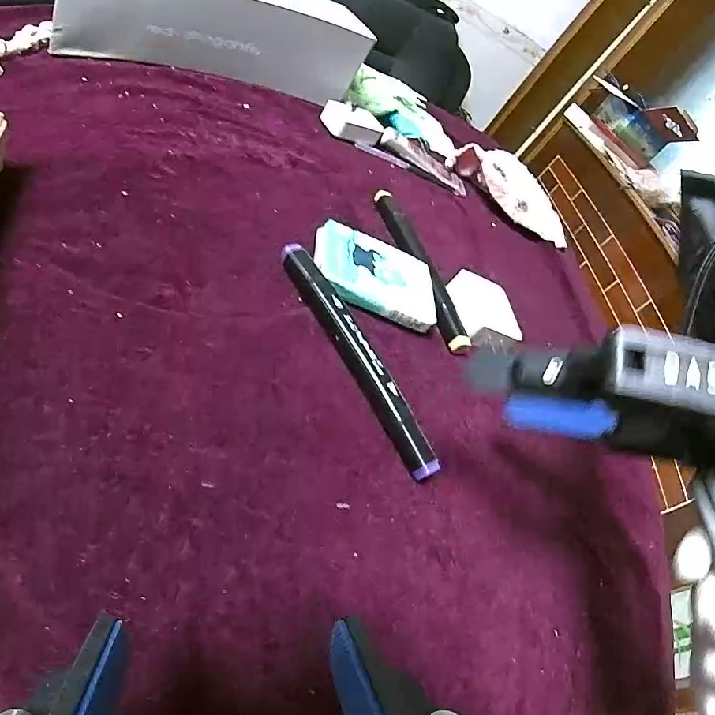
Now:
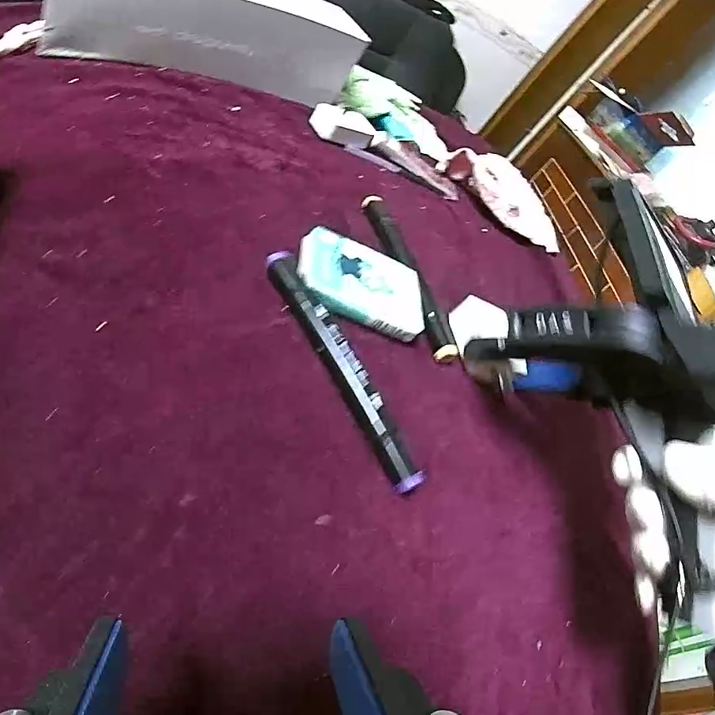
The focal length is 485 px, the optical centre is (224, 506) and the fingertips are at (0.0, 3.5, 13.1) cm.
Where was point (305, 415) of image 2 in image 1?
[323, 404]
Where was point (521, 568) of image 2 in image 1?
[540, 556]
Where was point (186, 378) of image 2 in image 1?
[202, 368]
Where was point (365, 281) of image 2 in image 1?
[379, 273]
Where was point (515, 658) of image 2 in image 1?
[533, 648]
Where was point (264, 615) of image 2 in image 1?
[279, 607]
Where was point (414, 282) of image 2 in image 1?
[426, 274]
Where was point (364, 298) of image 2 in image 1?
[379, 290]
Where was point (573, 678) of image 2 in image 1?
[589, 669]
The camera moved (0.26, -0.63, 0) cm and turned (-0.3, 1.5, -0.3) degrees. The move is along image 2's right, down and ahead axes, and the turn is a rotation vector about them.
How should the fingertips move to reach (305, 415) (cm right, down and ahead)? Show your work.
Same point in image 1: (323, 404)
Lens distortion: small
With the camera's turn undone = (323, 404) rotated by (0.3, -1.5, 0.3) degrees = (310, 402)
Parallax in y = 402 - 415 = -13 px
Pixels from centre = 402 - 506 = -104 px
Depth = (focal length × move down - pixels from centre × move ahead) / parallax = (485 × (-0.63) - (-104) × 0) / (-13) = (-305.55 - 0) / (-13) = -305.55 / (-13) = 23.5 cm
Right of the camera ≈ 4.1 cm
Down from the camera ≈ -4.5 cm
From the fingertips = (right, down, depth) - fingertips = (4.1, -4.5, 23.5) - (0.0, 3.5, 13.1) = (4.1, -8.0, 10.4) cm
Would the fingertips close on that exact spot? no
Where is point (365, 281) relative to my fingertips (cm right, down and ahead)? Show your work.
Same point in image 1: (379, 273)
Lens distortion: too large to triangulate
Depth by eye ≈ 24.8 cm
Right of the camera ≈ 8.1 cm
Down from the camera ≈ -12.9 cm
From the fingertips = (right, down, depth) - fingertips = (8.1, -12.9, 24.8) - (0.0, 3.5, 13.1) = (8.1, -16.4, 11.7) cm
Would the fingertips close on that exact spot? no
